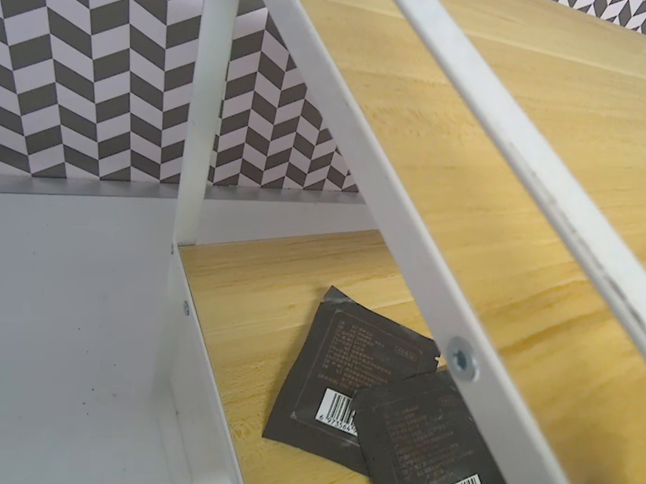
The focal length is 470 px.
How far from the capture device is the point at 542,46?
18.7 cm

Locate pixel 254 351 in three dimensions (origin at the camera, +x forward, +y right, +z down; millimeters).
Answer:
(258, -33, 54)

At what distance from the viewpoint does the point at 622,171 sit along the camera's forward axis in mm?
147

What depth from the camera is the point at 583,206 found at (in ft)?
0.213

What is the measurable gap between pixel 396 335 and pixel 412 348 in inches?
0.49

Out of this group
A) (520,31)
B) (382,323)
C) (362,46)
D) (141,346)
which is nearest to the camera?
(362,46)

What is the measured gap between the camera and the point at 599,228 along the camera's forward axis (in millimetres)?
63

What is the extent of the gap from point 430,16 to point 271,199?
48.6 centimetres

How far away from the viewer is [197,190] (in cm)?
26.5

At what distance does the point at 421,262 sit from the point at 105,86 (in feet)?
1.475

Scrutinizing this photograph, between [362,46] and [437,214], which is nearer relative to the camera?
[437,214]

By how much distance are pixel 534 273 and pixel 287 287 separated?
8.17 inches

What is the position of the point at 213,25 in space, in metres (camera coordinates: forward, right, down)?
(0.191, -0.039, -0.077)

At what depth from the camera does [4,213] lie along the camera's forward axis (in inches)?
18.60

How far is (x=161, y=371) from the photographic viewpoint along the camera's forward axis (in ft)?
1.366

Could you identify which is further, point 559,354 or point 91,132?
point 91,132

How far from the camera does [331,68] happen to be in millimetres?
113

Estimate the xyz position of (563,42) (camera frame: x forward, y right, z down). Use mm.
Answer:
(199, 113, -88)

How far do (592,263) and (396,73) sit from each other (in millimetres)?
75

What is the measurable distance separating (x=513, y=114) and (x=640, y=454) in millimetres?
60

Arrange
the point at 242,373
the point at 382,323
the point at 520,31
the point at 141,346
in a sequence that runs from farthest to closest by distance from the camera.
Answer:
the point at 141,346
the point at 382,323
the point at 242,373
the point at 520,31

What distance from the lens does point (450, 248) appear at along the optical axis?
0.290 feet

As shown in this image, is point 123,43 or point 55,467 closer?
point 55,467
